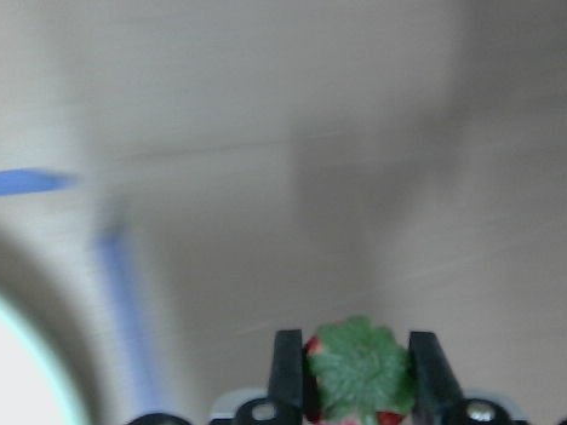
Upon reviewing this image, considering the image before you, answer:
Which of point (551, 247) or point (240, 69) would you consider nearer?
point (240, 69)

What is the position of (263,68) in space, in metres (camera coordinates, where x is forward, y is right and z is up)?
(0.203, -0.007, 0.053)

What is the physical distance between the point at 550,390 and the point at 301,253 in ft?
0.409

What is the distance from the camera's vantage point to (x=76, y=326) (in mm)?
231

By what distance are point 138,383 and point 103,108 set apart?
0.114 metres

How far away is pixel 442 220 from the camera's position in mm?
219

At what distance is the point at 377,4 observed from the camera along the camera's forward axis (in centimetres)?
19.7

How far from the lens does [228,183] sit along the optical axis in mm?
215

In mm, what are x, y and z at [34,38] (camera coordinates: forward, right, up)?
(199, -88, 62)

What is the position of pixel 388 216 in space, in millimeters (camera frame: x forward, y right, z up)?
(219, 41, -1)

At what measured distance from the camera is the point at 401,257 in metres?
0.223

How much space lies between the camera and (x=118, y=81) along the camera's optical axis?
0.204m

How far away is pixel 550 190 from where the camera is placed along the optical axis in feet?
0.710

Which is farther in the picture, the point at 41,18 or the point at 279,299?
the point at 279,299

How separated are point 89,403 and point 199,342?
54 millimetres

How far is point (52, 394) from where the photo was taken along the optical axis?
236 millimetres

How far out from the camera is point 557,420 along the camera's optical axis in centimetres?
24.5

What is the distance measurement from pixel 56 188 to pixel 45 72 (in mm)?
43

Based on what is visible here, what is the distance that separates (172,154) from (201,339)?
7.7 cm

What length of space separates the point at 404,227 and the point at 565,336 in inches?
3.36
